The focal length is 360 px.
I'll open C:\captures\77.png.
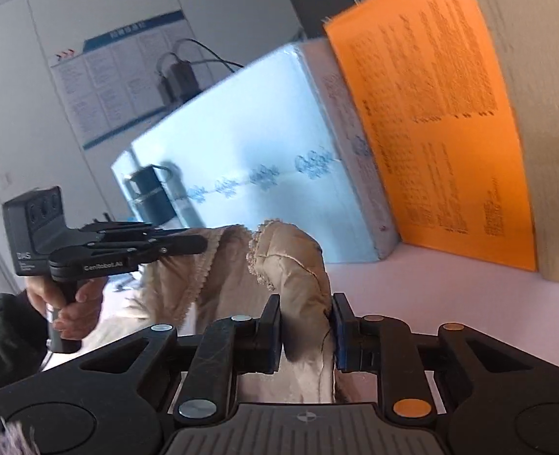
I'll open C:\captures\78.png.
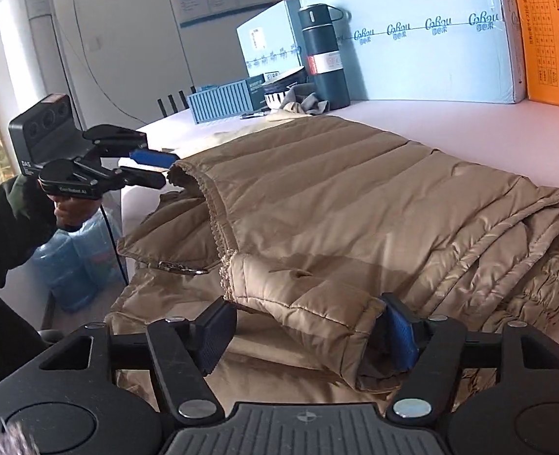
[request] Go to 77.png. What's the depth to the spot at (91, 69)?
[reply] 222.7 centimetres.
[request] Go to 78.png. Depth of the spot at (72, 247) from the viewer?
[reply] 168.0 centimetres.
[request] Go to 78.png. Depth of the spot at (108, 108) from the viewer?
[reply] 222.2 centimetres.
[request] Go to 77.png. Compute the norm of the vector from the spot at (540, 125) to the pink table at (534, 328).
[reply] 15.7 centimetres.
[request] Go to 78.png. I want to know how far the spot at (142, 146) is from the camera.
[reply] 38.3 centimetres.
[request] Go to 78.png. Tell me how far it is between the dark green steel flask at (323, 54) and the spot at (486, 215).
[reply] 61.9 centimetres.
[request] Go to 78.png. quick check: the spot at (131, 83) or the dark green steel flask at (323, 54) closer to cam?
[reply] The dark green steel flask at (323, 54).
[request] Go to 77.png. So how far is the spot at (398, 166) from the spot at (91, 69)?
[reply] 261.2 centimetres.
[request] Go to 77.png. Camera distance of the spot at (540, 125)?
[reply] 20.0 centimetres.
